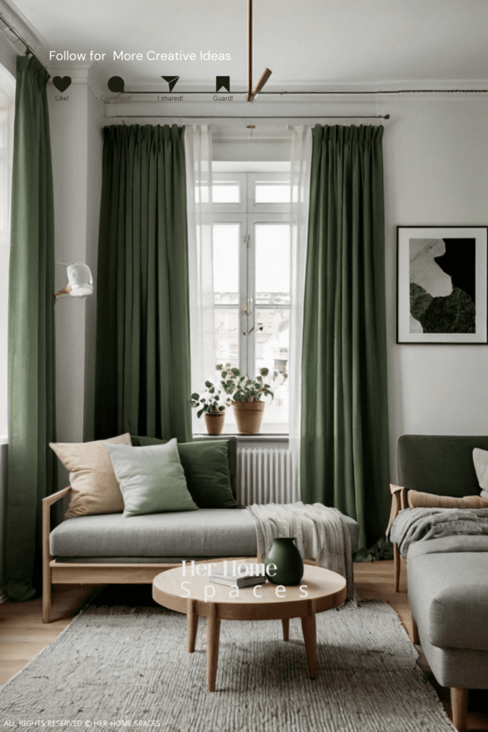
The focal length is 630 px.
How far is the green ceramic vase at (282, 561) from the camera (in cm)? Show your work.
Edges: (284, 537), (284, 585)
True span ~ 18.3 cm
Span in the image = 585 - 537 = 48 px
Distance from the camera = focal length * true span / span in the image = 630 * 18.3 / 48 = 240.2 cm
